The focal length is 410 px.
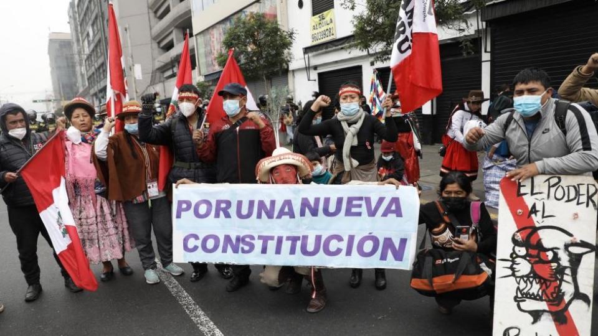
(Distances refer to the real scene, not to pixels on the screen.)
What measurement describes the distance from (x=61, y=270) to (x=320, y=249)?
2.94 metres

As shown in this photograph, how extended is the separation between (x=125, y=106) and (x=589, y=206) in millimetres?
4053

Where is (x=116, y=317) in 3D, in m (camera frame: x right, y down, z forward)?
(-1.64, 1.34, 3.66)

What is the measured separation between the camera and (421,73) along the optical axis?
12.6ft

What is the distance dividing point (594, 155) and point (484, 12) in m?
8.55

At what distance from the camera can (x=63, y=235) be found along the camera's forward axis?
3777 millimetres

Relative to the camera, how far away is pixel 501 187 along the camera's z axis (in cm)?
274

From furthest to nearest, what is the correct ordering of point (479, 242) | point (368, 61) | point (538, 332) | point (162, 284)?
point (368, 61) > point (162, 284) > point (479, 242) > point (538, 332)

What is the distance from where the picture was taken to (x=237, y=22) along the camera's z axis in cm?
1571

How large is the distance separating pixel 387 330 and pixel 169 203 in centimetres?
261

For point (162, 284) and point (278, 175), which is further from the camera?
point (162, 284)

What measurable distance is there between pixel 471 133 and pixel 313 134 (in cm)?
184

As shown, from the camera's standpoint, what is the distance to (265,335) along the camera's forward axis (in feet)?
10.4

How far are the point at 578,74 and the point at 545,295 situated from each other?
2.16 meters

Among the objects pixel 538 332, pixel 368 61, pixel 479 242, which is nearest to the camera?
pixel 538 332

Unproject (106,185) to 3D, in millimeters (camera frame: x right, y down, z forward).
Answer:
(-1964, 181, 4164)

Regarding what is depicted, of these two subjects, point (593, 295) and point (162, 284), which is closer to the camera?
point (593, 295)

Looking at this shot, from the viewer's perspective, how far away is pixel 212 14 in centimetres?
2639

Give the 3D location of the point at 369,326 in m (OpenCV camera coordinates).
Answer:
(0.56, 1.25, 3.21)

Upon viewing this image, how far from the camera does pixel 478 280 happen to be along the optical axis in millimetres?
2779

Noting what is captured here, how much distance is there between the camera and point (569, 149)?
2.75m

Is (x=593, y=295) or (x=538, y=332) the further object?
(x=593, y=295)

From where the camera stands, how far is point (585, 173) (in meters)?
2.80
